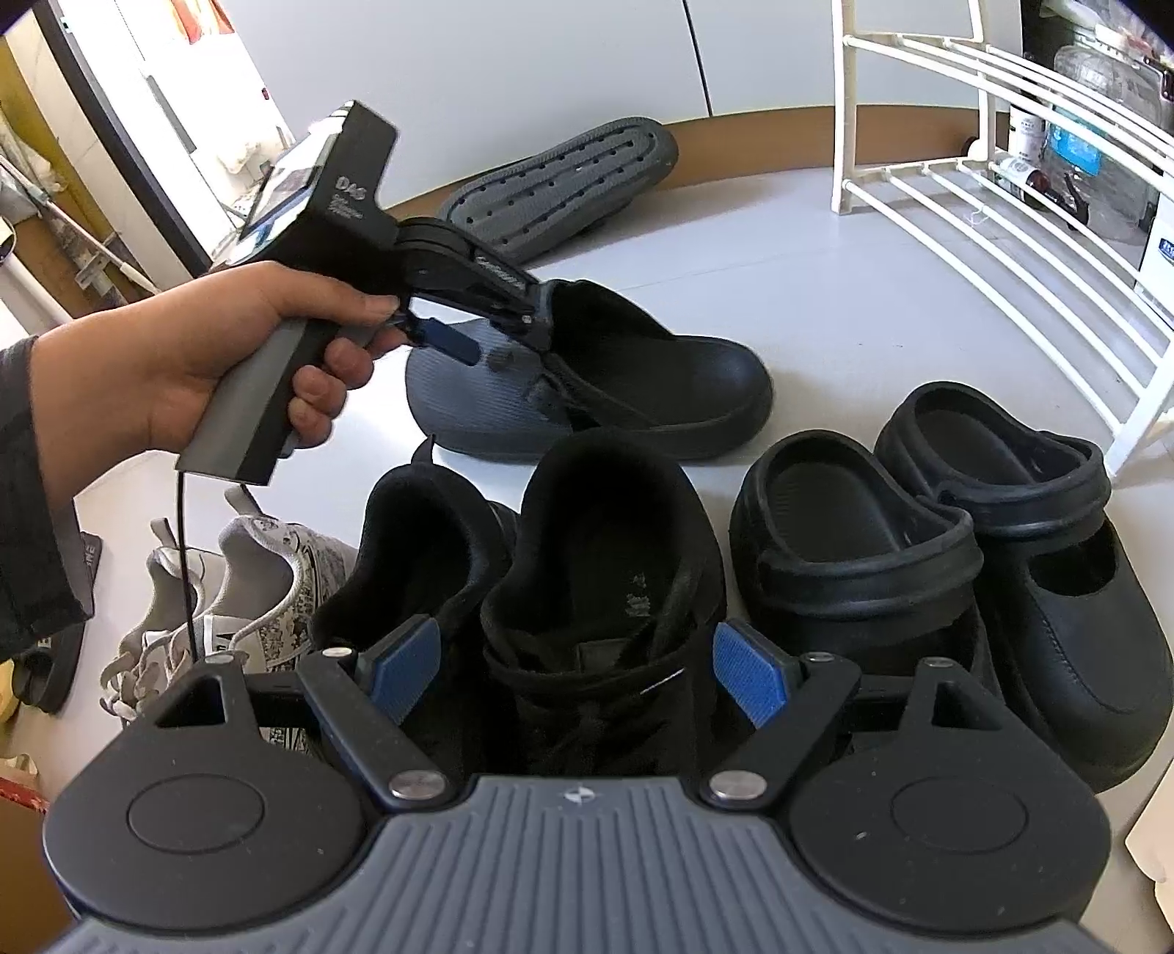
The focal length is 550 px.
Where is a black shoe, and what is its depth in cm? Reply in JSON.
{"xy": [601, 621], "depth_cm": 26.4}
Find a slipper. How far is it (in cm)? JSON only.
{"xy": [690, 398], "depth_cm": 34.0}
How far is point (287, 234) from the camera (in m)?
0.203
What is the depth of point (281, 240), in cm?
20.6
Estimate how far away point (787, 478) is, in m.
0.279
